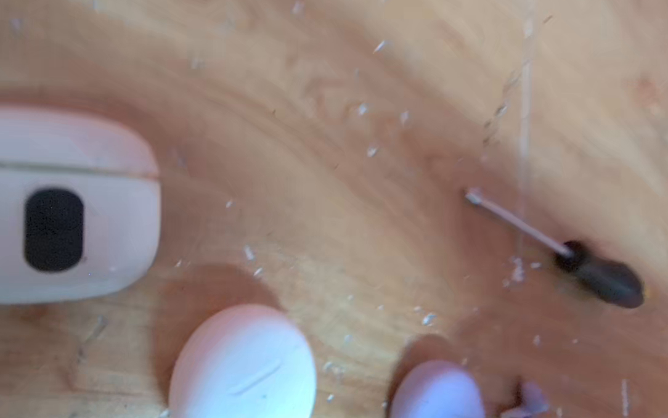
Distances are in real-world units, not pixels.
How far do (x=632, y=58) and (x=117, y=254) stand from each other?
45.5cm

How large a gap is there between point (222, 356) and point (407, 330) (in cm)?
10.4

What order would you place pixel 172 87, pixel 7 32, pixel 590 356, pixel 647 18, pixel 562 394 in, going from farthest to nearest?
1. pixel 647 18
2. pixel 590 356
3. pixel 562 394
4. pixel 172 87
5. pixel 7 32

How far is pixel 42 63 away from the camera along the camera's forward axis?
0.112m

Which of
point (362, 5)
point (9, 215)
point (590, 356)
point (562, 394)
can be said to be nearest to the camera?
point (9, 215)

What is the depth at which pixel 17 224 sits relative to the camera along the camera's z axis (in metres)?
0.088

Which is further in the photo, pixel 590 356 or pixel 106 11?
pixel 590 356

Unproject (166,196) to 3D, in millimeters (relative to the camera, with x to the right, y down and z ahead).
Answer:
(-56, -4, 132)

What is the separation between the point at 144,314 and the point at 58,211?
0.148ft

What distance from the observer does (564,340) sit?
289mm

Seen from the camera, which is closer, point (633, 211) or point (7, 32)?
point (7, 32)

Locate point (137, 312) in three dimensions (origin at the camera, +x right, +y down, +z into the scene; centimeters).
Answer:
(-6.2, 3.0, 12.4)

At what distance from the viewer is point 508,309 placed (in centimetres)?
25.2

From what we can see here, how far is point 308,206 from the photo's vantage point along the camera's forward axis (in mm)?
168

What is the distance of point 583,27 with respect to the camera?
338mm

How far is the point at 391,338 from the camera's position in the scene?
19.2cm

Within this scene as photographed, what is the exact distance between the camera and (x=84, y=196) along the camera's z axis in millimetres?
96

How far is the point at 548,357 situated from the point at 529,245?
0.068m

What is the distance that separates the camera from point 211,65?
0.477 feet

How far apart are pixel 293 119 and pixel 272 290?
6.4 cm

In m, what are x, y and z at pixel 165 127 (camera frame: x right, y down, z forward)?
(-0.057, -0.025, 0.133)

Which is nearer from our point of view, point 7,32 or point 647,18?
point 7,32

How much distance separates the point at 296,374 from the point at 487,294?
14.3cm
